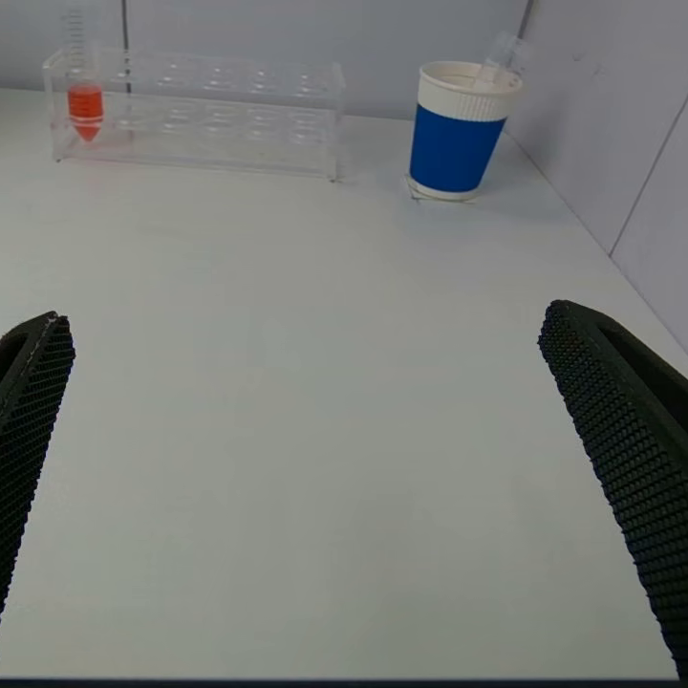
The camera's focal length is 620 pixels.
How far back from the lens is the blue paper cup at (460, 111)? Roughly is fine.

0.46m

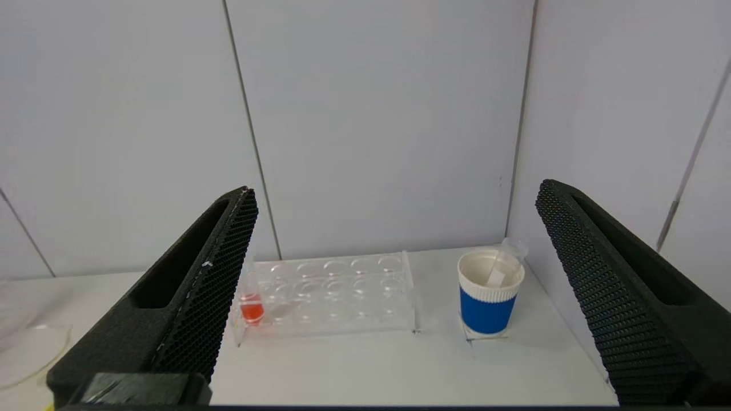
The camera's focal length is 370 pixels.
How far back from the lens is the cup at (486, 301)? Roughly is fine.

0.43m

